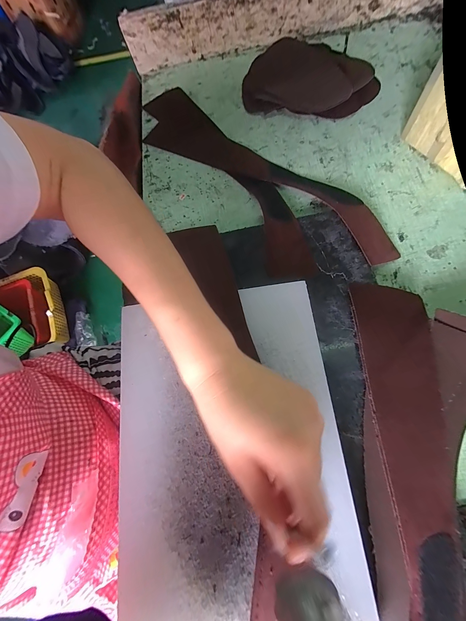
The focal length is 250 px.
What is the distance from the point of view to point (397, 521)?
202mm

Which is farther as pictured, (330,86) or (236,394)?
(330,86)

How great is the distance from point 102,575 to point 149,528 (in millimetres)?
248

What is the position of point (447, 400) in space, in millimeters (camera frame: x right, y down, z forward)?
(196, 82, 225)

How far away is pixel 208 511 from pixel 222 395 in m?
0.12

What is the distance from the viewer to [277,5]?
392 mm

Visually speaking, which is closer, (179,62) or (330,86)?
(330,86)

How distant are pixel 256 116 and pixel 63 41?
7.614 feet

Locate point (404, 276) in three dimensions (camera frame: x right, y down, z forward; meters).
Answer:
(0.207, -0.041, 0.298)

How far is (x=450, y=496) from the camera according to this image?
0.20 metres

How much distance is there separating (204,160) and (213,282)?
0.21 m

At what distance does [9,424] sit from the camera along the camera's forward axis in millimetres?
221

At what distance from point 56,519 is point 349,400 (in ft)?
1.14

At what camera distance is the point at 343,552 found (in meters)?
0.19

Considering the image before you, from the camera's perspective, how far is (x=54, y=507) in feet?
0.91

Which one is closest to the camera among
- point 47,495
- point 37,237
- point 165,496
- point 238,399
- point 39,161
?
point 238,399

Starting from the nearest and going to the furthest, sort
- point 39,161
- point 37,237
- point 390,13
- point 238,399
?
point 238,399 → point 39,161 → point 390,13 → point 37,237

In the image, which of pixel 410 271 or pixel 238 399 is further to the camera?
pixel 410 271

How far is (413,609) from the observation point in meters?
0.19

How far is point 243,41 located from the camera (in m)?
0.43

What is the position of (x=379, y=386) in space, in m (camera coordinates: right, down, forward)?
(0.142, 0.073, 0.238)

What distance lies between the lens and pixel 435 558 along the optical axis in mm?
189

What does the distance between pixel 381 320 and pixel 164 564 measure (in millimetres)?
292
